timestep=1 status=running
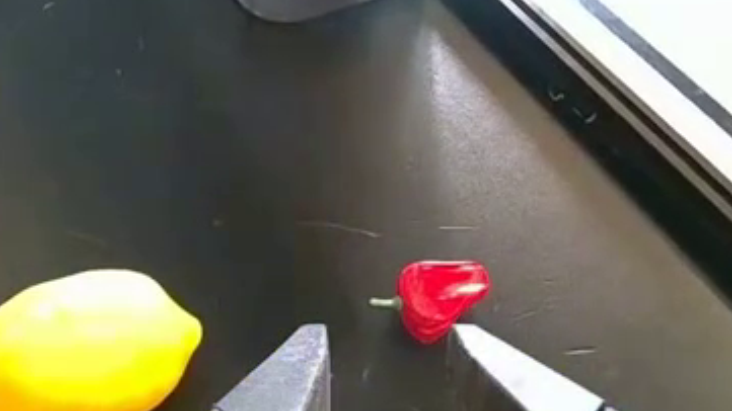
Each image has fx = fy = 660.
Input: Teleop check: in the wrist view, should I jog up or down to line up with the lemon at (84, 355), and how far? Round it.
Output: 0.04 metres down.
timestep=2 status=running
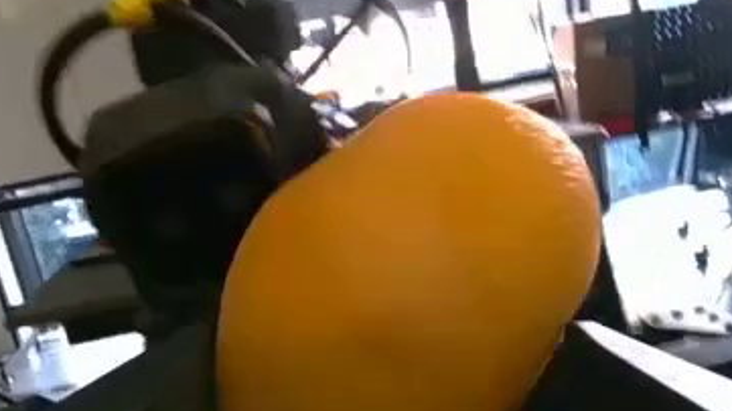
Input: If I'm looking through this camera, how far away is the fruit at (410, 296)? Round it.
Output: 0.10 metres.
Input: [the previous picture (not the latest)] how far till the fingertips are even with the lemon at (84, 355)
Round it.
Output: 0.07 metres.
